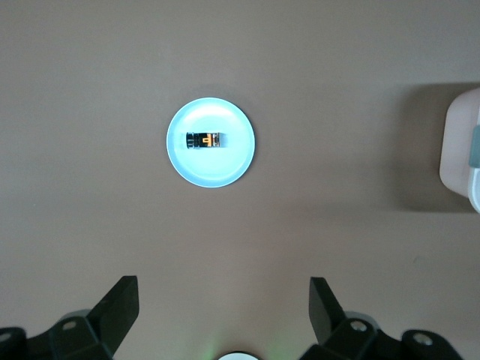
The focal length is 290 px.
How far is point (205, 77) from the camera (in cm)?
59.1
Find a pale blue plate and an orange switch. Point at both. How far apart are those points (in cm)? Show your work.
Pale blue plate: at (210, 169), depth ≈ 62.3 cm
Orange switch: at (205, 140), depth ≈ 58.1 cm
Difference in the image plane ≈ 5.7 cm
Depth difference = 62.3 − 58.1 = 4.2 cm
Total distance = √(difference in the image plane² + depth difference²) = √(5.7² + 4.2²) = 7.1 cm
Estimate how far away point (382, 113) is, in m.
0.574
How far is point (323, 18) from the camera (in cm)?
55.0
